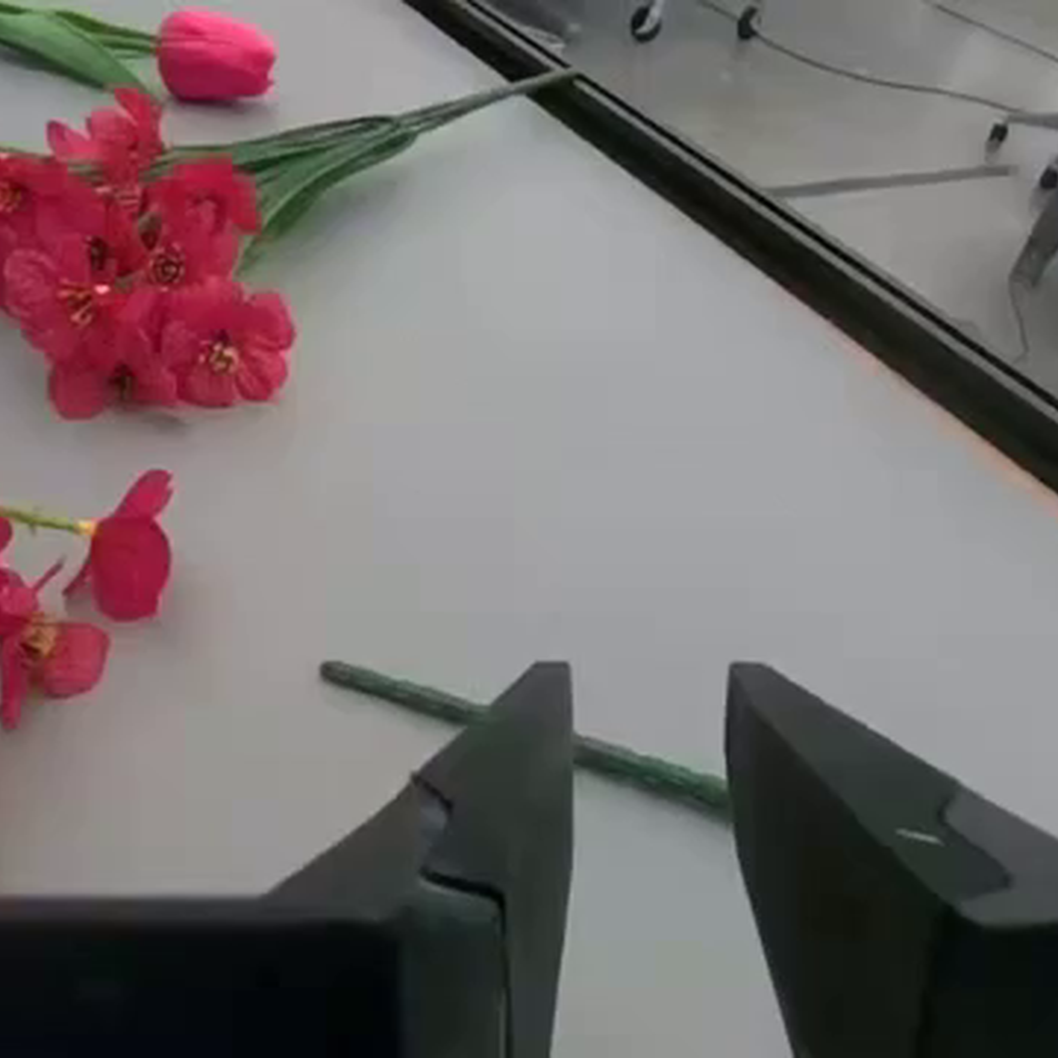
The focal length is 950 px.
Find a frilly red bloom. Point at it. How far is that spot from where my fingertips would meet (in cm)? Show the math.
Where the fingertips would meet: at (658, 696), depth ≈ 10.9 cm
Frilly red bloom: at (127, 562), depth ≈ 19.3 cm
Ahead = object depth - fingertip depth = 19.3 - 10.9 = 8.4 cm
Right of the fingertips ≈ -10.0 cm
Down from the fingertips ≈ -1.3 cm
Distance = √(ahead² + right² + down²) = √(8.4² + (-10.0)² + (-1.3)²) = 13.1 cm
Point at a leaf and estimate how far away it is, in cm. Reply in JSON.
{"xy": [54, 48], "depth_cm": 38.1}
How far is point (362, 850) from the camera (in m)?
0.064
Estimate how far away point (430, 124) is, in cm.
37.6
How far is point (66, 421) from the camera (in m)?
0.241
